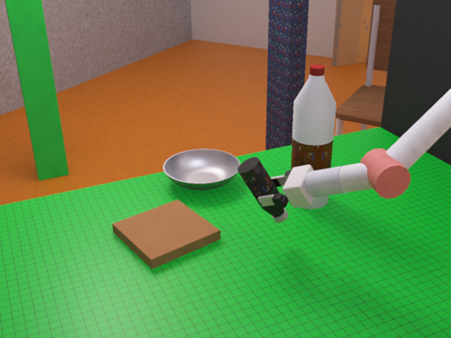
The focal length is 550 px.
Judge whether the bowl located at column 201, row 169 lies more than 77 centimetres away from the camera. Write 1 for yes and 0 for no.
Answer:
1
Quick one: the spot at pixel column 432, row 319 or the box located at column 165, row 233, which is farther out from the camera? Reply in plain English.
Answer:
My answer is the box located at column 165, row 233.
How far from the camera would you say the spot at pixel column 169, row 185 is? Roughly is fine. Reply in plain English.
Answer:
That's 133 centimetres.
